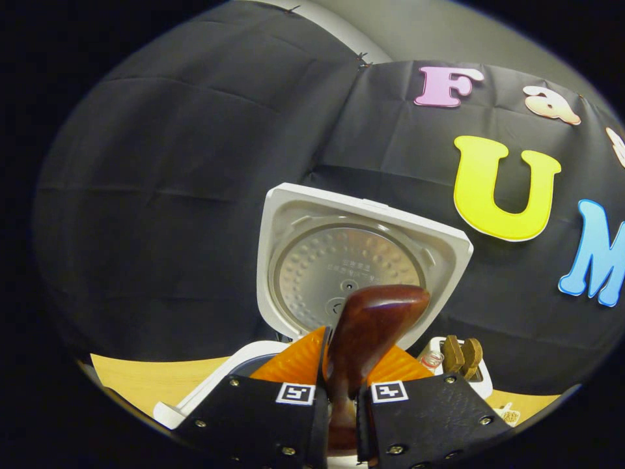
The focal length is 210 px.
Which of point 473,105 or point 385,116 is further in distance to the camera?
point 385,116

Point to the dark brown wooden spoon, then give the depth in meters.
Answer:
(371, 326), 0.060 meters

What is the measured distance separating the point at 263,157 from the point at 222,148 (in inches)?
6.71

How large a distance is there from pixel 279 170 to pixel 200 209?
1.146 feet

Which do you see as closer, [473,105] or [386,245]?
[386,245]

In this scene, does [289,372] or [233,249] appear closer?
[289,372]

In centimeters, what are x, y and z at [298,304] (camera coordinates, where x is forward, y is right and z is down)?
(23.8, -1.8, 9.4)

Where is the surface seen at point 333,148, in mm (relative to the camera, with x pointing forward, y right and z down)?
(788, 74, -394)

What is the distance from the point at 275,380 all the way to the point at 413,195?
2.031 feet

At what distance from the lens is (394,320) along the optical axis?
59 millimetres

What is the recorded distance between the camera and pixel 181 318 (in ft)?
2.377

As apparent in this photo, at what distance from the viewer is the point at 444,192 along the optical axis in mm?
498

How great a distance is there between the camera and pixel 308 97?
724 millimetres

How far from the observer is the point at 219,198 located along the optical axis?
723 mm

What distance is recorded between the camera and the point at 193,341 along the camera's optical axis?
2.510 feet

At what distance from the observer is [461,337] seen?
1.318 ft

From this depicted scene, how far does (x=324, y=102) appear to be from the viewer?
761 millimetres

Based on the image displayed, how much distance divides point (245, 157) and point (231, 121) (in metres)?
0.179
